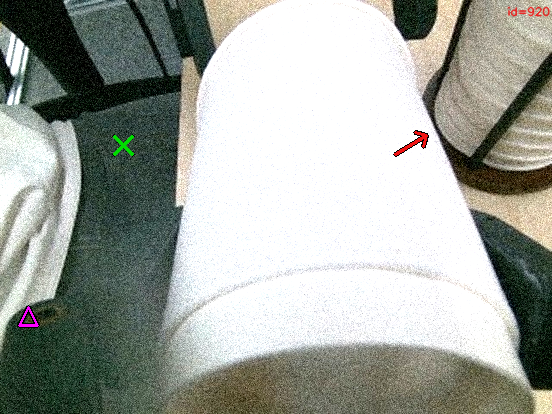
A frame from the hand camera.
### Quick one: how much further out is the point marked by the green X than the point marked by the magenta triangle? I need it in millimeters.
315 mm.

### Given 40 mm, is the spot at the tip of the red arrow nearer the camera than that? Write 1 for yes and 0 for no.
0

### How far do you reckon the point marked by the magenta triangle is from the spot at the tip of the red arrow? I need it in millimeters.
83 mm.

